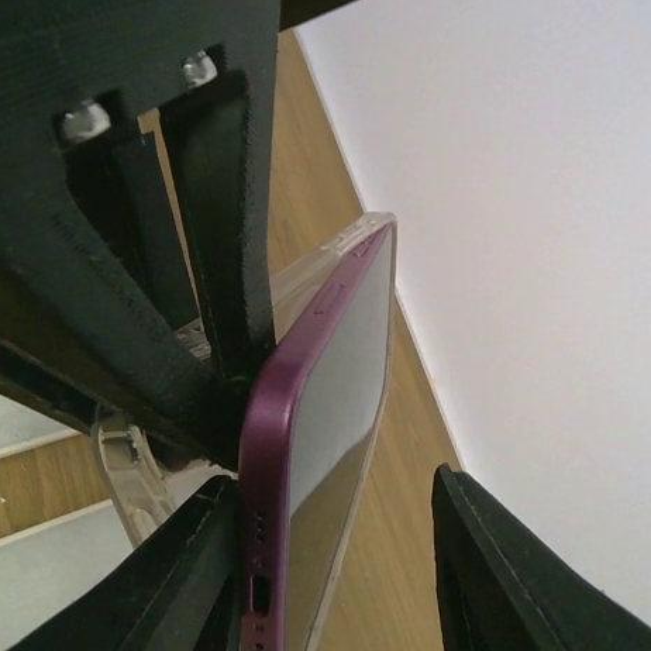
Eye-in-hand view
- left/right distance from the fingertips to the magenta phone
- Left: 0.8 cm.
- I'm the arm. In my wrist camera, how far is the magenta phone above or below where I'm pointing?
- Up: 1.5 cm.
